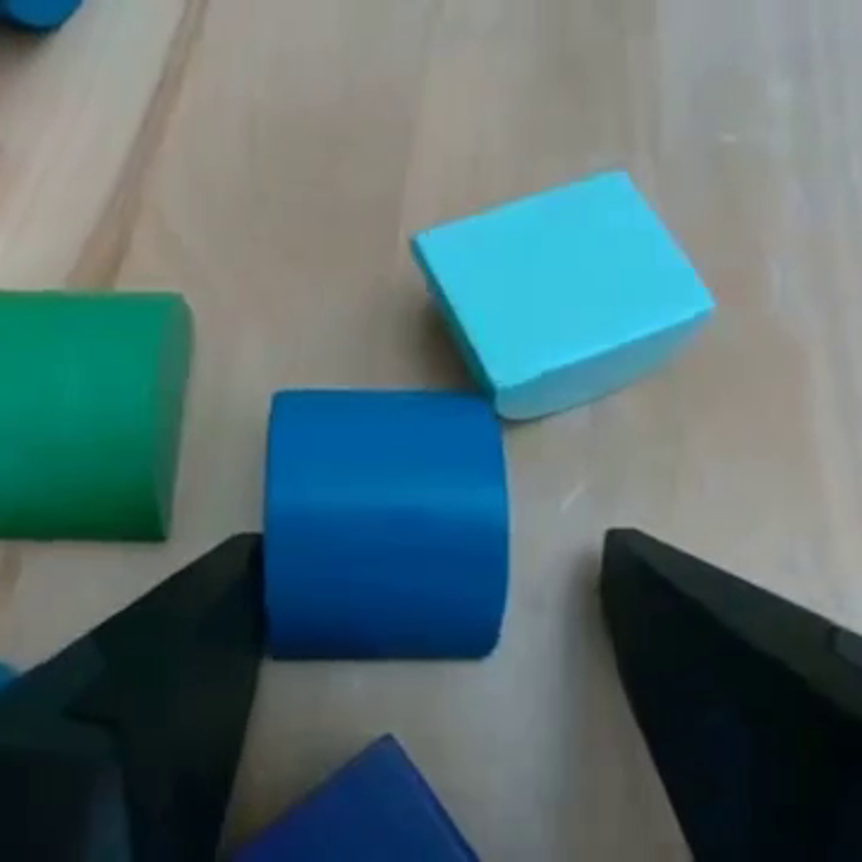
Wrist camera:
Shifting my gaze from the green round-topped block near (53,444) to the blue round-topped block near (386,520) in this shot, do my eyes move left or right? Answer: right
If the light-blue cube near (563,286) and the blue round-topped block near (386,520) traded places, would the light-blue cube near (563,286) then be on the left or right of the blue round-topped block near (386,520) in the photo? Answer: left
Splitting the picture with one vertical line so the light-blue cube near (563,286) and the green round-topped block near (53,444) land on different sides, which side gets the light-blue cube near (563,286): left or right? Answer: right
